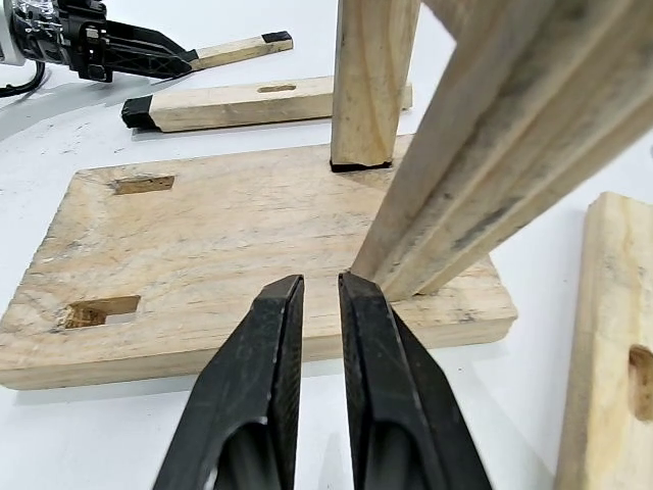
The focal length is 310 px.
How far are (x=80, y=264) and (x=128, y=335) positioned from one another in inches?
2.17

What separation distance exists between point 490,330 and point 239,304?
0.373 ft

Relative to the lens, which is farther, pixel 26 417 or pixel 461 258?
pixel 26 417

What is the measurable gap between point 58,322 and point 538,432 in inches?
8.41

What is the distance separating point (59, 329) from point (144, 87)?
0.922 ft

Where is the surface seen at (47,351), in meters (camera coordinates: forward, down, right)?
(0.131, 0.037, -0.117)

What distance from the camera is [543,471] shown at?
12.1 centimetres

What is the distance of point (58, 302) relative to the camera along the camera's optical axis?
0.474 feet

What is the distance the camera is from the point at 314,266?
0.150m

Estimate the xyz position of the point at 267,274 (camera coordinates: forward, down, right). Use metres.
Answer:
(0.149, 0.005, -0.027)

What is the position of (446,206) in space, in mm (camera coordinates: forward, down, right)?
(71, -13, 28)

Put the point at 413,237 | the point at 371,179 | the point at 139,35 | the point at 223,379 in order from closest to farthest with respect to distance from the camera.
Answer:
the point at 223,379
the point at 413,237
the point at 371,179
the point at 139,35

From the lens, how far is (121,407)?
0.470 ft

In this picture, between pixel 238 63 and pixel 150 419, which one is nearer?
pixel 150 419

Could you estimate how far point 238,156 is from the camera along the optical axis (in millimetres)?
204

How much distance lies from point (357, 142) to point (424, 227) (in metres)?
0.115

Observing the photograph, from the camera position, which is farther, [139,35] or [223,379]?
[139,35]

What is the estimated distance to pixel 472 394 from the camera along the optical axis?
139mm

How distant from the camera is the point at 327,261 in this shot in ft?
0.497

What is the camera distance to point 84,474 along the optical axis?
0.129 meters

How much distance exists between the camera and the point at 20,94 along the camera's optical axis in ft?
1.088

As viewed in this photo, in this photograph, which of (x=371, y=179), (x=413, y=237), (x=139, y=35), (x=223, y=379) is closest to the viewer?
(x=223, y=379)

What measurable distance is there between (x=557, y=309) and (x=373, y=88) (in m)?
0.145
